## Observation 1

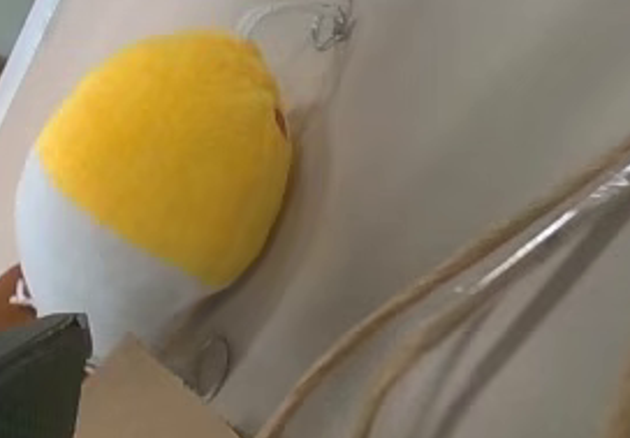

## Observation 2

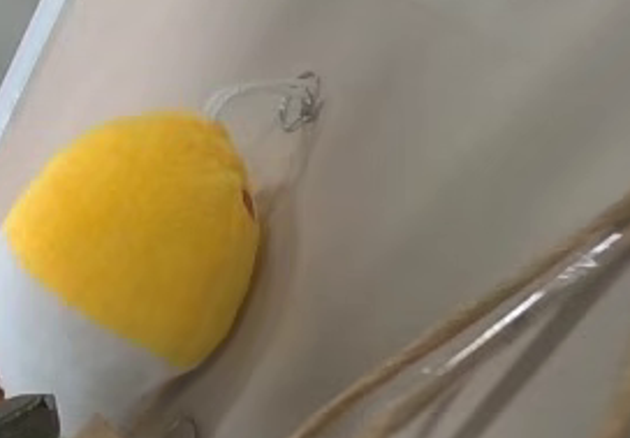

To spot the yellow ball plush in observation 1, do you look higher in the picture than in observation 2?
Yes.
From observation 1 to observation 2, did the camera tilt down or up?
Up.
